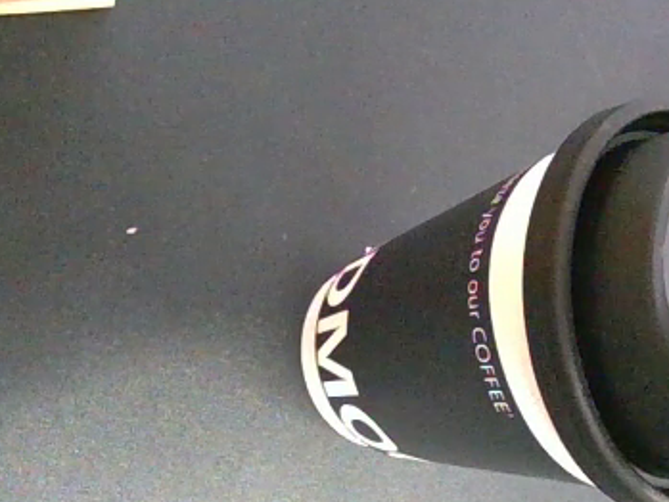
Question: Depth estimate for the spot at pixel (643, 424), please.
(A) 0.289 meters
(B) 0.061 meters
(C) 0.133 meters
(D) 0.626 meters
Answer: C

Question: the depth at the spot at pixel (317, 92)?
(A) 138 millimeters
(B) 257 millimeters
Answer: B

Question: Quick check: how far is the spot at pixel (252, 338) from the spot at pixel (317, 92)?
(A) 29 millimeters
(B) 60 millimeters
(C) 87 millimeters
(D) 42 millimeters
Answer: C

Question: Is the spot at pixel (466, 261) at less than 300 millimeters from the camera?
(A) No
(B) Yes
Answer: B

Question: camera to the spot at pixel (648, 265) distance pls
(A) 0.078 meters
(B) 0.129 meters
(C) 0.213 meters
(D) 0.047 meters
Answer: B

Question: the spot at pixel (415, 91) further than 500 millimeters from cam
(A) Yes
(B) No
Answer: B

